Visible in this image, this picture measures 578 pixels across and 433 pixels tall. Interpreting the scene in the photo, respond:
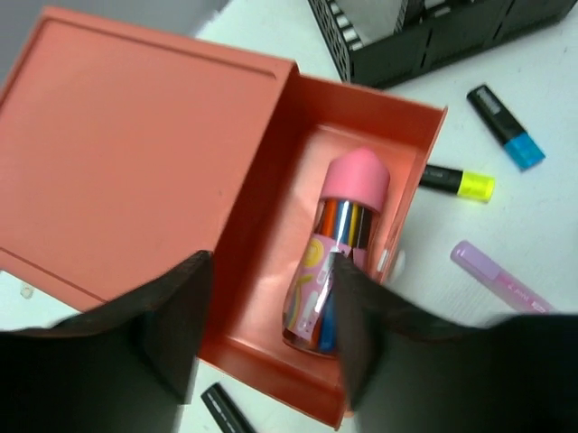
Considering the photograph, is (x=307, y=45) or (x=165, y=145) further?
(x=307, y=45)

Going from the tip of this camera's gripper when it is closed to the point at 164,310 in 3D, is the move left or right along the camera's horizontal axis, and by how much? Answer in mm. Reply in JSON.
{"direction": "left", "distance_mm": 25}

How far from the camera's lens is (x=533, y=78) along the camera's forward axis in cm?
39.6

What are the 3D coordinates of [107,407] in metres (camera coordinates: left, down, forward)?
(0.033, 0.036, 0.067)

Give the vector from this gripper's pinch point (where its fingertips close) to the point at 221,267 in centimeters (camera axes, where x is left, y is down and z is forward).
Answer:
(3.1, 1.2, 6.4)

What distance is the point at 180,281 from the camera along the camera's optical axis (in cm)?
10.7

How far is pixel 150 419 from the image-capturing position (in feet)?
0.28

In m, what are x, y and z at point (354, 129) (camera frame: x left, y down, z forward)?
(-0.053, -0.067, 0.262)

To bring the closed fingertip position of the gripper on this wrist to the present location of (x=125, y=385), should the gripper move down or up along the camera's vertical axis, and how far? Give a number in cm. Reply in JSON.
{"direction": "down", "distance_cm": 1.7}

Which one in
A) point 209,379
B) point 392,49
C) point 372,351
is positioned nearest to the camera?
point 372,351

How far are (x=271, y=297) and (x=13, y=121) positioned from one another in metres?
0.22

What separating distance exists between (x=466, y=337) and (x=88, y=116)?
25.7 centimetres

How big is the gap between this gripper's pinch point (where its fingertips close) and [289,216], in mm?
118

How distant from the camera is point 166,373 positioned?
3.69 inches

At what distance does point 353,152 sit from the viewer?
0.742 feet

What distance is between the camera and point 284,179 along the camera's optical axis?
0.878ft

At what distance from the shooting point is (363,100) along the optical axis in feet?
0.72

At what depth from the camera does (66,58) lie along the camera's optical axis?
246 millimetres

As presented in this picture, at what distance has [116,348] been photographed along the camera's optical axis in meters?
0.07

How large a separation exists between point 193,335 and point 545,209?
39.6 centimetres

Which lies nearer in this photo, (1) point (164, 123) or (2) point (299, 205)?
(1) point (164, 123)

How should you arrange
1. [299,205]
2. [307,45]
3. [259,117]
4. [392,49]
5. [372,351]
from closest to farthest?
1. [372,351]
2. [259,117]
3. [299,205]
4. [392,49]
5. [307,45]

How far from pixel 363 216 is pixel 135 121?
0.16m

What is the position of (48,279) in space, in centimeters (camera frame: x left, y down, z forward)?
(14.2, 3.6, 21.3)

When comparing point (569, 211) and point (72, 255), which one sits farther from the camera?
point (569, 211)

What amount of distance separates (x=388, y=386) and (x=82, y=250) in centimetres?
20.5

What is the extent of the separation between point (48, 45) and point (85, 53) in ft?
0.11
